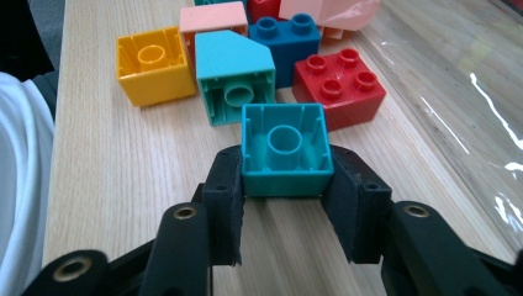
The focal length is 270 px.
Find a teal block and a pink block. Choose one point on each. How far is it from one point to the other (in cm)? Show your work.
Teal block: pixel (234, 64), depth ≈ 10.8 cm
Pink block: pixel (210, 17), depth ≈ 12.6 cm
Offset across the image ≈ 3.1 cm
Depth offset = 12.6 - 10.8 = 1.8 cm
Distance = √(offset across the image² + depth offset²) = √(3.1² + 1.8²) = 3.6 cm
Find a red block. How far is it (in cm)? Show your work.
Location: (334, 83)
Edges: (296, 99), (377, 78)
Span in the image = √((377 - 296)² + (99 - 78)²) = 84 px
True span ≈ 3.8 cm
Distance = focal length · true span / span in the image = 270 · 3.8 / 84 = 12.2 cm
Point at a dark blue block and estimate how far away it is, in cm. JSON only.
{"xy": [291, 37], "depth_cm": 12.3}
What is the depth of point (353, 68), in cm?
12.4
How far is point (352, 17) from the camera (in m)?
0.144
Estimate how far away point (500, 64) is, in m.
0.149
